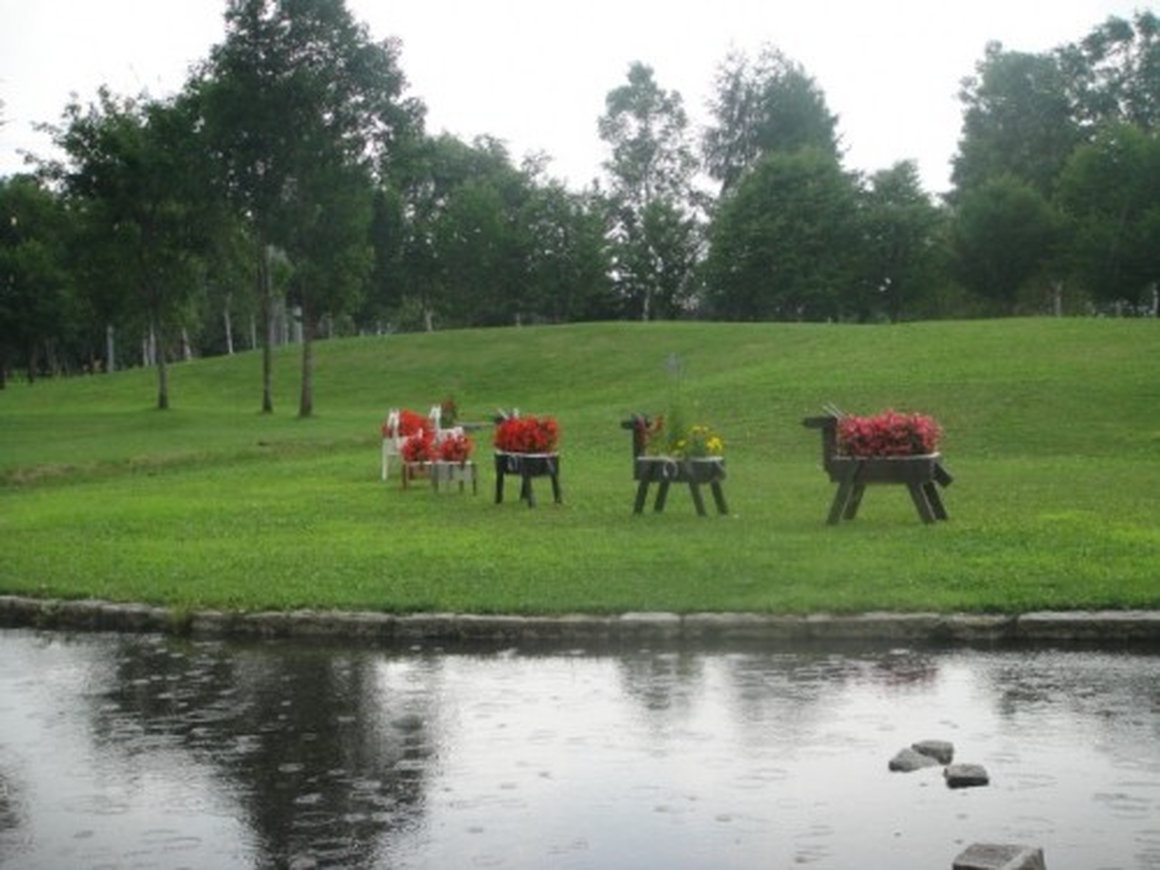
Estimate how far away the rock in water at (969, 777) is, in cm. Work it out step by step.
Edge pixels: (944, 777), (989, 774)
Real size ≈ 22.5 cm
Apparent size = sqrt((989 - 944)^2 + (777 - 774)^2) = 45 px
Focal length ≈ 1360 px
Depth = focal length * real size / apparent size = 1360 * 22.5 / 45 = 680.0 cm
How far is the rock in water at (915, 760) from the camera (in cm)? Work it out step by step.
Edge pixels: (888, 769), (935, 759)
Real size ≈ 25.2 cm
Apparent size = sqrt((935 - 888)^2 + (769 - 759)^2) = 48 px
Depth = focal length * real size / apparent size = 1360 * 25.2 / 48 = 714.0 cm
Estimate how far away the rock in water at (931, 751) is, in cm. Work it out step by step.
Edge pixels: (914, 742), (952, 760)
Real size ≈ 22.5 cm
Apparent size = sqrt((952 - 914)^2 + (760 - 742)^2) = 42 px
Depth = focal length * real size / apparent size = 1360 * 22.5 / 42 = 728.6 cm
